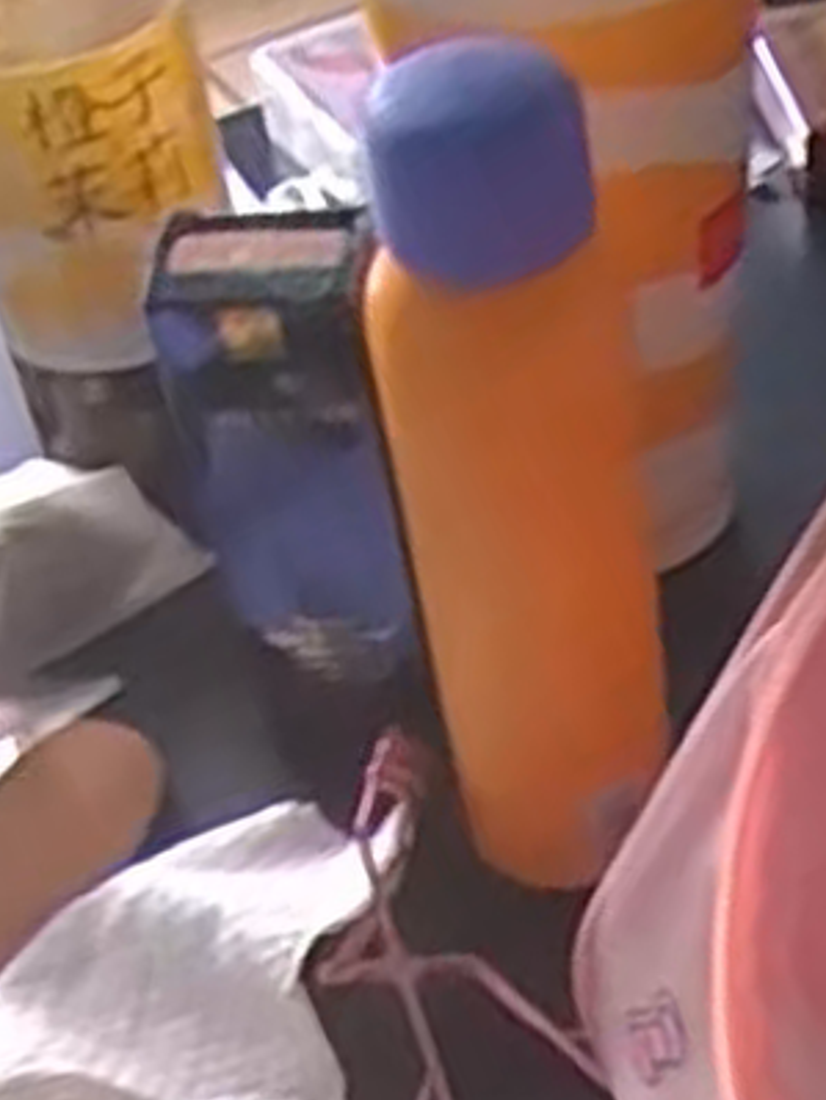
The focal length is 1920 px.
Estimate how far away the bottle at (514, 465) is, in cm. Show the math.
Edge pixels: (450, 39), (590, 891)
True span: about 15.3 cm
Span in pixels = sqrt((590 - 450)^2 + (891 - 39)^2) = 863 px
Depth = focal length * true span / span in pixels = 1920 * 15.3 / 863 = 34.0 cm
